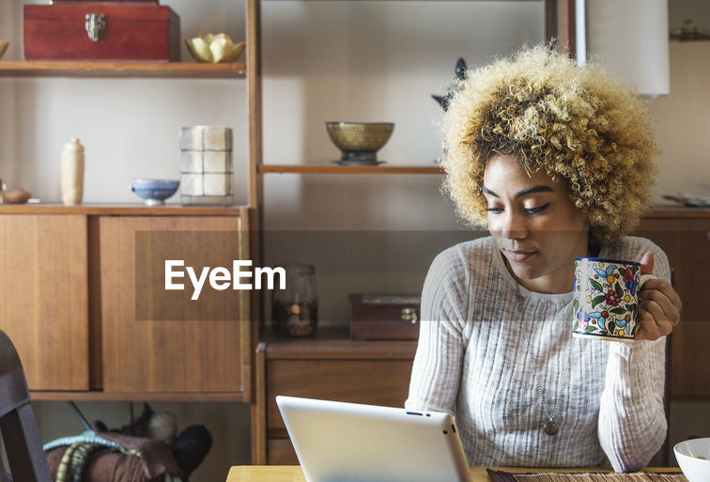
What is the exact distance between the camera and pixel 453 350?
1.89m

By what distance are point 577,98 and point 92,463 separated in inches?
55.1

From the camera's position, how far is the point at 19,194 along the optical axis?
257 centimetres

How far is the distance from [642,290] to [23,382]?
92 cm

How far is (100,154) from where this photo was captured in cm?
287

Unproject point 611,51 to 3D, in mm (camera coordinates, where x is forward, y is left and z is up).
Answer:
(2625, -666, 492)

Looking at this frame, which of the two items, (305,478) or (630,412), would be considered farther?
(630,412)

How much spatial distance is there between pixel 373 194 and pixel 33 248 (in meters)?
0.97

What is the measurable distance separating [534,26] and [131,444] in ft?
5.32

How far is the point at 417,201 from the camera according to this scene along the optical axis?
9.51 ft

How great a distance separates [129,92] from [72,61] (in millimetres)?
311

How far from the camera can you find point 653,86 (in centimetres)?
264

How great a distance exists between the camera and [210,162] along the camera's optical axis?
2.65 meters

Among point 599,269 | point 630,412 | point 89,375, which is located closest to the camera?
point 599,269

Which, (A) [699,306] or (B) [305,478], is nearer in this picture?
(B) [305,478]

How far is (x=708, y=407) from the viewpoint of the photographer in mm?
2895

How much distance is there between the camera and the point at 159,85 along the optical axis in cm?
286

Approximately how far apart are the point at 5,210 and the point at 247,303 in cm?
66

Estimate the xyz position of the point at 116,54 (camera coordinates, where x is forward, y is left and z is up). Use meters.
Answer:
(2.57, 0.62, 0.49)

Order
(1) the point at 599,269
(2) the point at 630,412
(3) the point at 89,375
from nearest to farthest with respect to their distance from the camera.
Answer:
(1) the point at 599,269 → (2) the point at 630,412 → (3) the point at 89,375

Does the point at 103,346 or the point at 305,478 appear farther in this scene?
the point at 103,346

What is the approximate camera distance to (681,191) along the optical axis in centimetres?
291

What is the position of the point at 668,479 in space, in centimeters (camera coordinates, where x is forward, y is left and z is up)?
(156, -49, -37)
